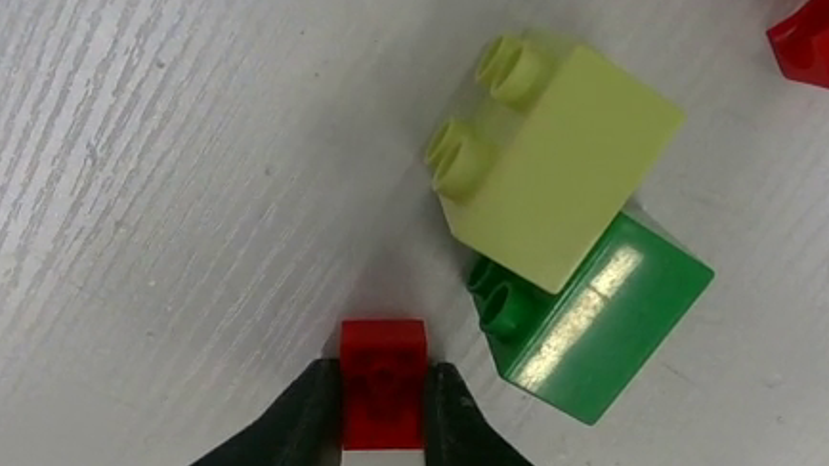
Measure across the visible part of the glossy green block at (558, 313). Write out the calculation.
Physical size ≈ 3.1 cm
Opposite edges: (506, 378), (636, 219)
Size in pixels = √((636 - 506)² + (378 - 219)²) = 205 px
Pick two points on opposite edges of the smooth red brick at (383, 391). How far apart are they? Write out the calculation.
Physical size ≈ 2.5 cm
Opposite edges: (383, 319), (383, 449)
Size in pixels = 449 - 319 = 130 px
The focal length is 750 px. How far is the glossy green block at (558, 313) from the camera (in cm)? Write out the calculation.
Distance = focal length × physical size / size in pixels = 750 × 3.1 / 205 = 11.3 cm
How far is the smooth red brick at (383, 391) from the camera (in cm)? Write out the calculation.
Distance = focal length × physical size / size in pixels = 750 × 2.5 / 130 = 14.4 cm
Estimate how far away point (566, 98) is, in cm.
10.1
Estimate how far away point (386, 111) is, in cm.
12.9
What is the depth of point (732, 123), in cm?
13.4
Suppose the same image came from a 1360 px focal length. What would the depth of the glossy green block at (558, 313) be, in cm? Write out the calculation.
Distance = focal length × physical size / size in pixels = 1360 × 3.1 / 205 = 20.6 cm
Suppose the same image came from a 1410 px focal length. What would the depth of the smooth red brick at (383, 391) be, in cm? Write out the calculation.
Distance = focal length × physical size / size in pixels = 1410 × 2.5 / 130 = 27.1 cm
